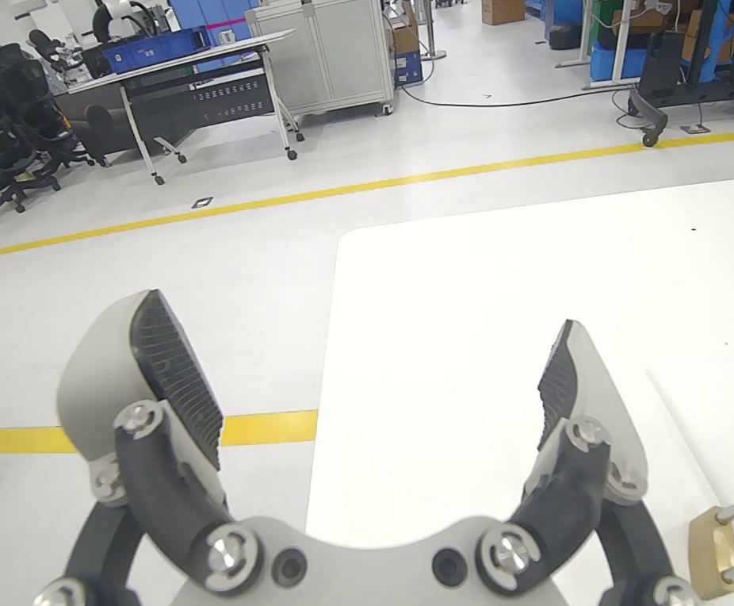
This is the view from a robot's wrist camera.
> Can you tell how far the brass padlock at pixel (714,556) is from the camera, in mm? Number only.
186
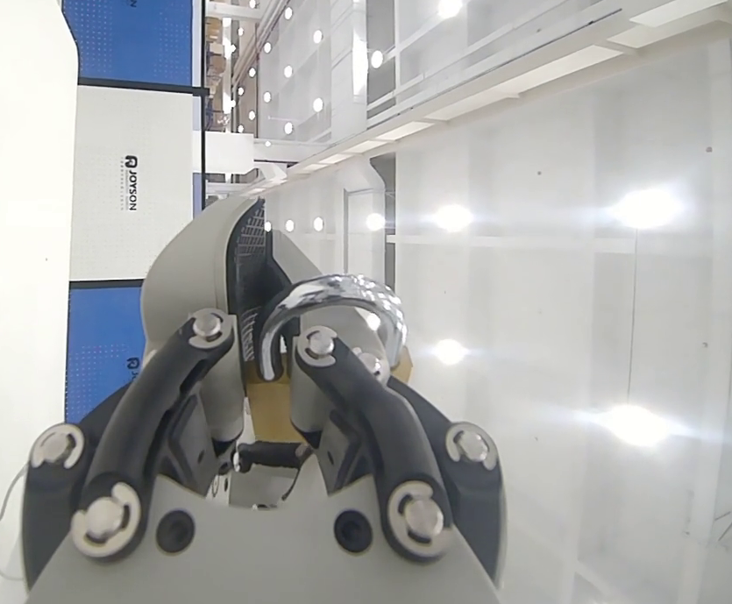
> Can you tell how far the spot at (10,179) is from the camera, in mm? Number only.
287
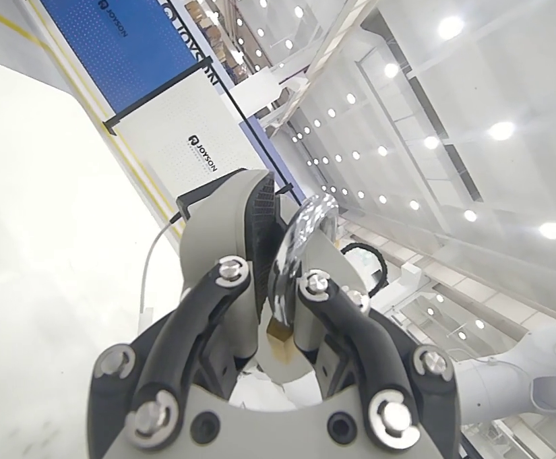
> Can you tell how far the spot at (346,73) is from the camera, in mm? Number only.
5739
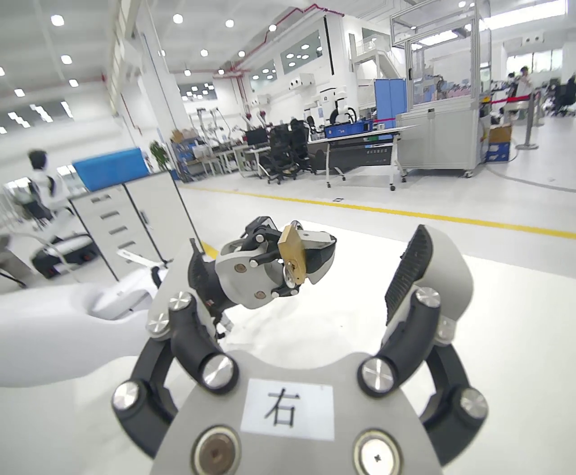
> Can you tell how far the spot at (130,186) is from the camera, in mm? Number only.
1534
